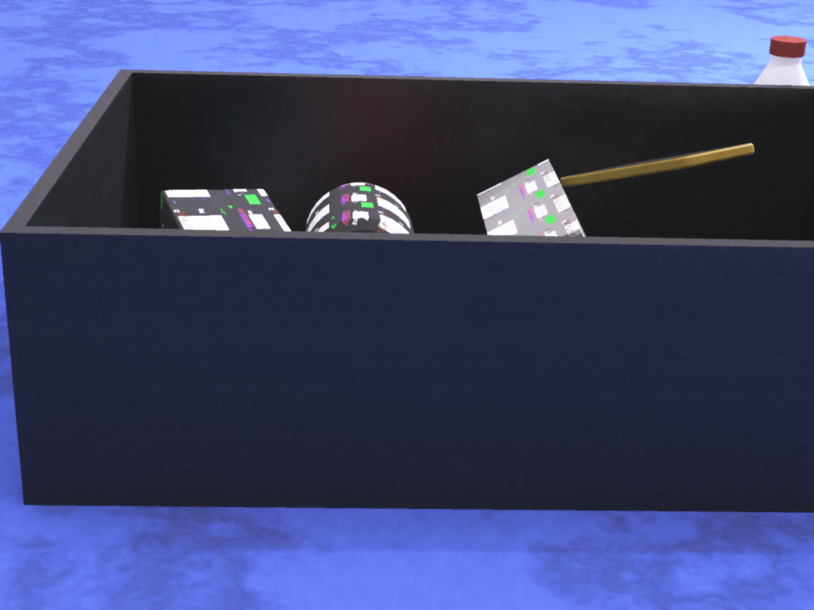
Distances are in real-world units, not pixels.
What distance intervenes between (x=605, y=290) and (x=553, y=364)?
5.3cm

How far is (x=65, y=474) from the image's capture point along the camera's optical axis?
78.0cm

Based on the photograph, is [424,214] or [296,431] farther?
[424,214]

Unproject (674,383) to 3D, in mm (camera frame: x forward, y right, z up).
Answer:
(771, 154, -45)

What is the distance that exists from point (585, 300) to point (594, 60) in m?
1.308

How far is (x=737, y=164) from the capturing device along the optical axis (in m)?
1.128

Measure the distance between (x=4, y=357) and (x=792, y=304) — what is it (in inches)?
21.90

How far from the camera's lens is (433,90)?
3.593 ft

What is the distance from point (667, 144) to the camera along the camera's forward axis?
3.673ft

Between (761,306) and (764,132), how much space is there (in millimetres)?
405

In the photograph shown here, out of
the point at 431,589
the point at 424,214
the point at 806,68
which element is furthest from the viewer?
the point at 806,68

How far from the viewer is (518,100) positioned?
1101 mm

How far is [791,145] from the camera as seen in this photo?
44.25 inches

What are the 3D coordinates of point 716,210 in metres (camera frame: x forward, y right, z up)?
(1.144, 0.265, 0.081)

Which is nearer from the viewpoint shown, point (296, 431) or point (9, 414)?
point (296, 431)

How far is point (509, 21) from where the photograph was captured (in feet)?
7.441

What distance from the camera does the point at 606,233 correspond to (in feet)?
3.768
